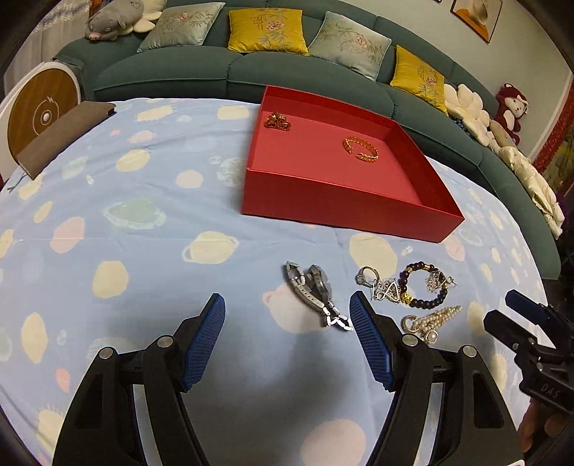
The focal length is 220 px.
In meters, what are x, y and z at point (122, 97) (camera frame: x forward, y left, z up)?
(0.626, 0.741, 0.645)

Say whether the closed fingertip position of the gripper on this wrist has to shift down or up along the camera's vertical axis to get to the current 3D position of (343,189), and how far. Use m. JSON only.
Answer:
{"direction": "up", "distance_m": 0.075}

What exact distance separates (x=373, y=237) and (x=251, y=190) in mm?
127

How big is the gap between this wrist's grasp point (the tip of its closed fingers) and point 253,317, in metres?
0.031

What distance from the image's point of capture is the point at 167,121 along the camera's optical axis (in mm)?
261

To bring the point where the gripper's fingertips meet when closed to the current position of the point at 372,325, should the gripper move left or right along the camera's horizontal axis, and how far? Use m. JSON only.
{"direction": "right", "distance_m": 0.036}

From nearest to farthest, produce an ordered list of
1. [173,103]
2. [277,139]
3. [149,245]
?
[149,245]
[277,139]
[173,103]

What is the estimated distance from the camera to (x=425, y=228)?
0.210 m

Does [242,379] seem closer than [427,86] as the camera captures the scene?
Yes

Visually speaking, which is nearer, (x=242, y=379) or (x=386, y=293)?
(x=242, y=379)

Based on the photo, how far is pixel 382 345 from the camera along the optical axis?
0.073 meters

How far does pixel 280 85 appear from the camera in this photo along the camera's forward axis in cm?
69.4

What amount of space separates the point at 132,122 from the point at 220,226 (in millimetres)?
270

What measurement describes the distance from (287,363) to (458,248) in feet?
0.890

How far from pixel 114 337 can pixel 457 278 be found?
1.115 ft

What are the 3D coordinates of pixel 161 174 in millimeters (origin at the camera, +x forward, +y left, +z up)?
(199, 133, 69)

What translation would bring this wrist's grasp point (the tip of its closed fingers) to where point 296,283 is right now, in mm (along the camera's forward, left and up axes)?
(28, -6, 4)

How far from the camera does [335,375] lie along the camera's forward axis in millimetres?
130

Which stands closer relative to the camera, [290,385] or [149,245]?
[290,385]

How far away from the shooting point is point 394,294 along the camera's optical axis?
0.584 ft

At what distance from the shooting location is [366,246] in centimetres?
20.3

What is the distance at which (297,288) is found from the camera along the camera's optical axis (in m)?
0.158

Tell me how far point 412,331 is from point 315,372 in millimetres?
92

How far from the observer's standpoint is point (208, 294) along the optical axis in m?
0.145

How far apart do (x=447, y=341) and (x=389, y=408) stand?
0.310 feet

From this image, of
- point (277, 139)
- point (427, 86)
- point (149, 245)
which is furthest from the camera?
point (427, 86)

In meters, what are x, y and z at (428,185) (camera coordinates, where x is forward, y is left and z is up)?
(0.257, -0.194, 0.076)
